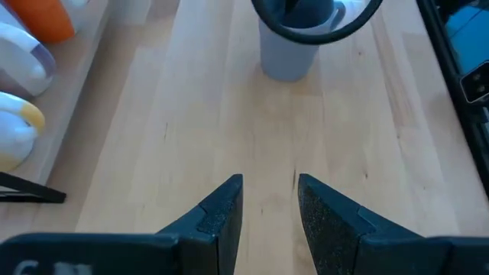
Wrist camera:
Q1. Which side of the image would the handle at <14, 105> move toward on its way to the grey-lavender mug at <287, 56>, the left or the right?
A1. right

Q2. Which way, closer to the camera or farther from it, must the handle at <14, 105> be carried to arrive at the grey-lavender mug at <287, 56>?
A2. farther

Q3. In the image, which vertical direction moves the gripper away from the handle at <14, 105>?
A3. down

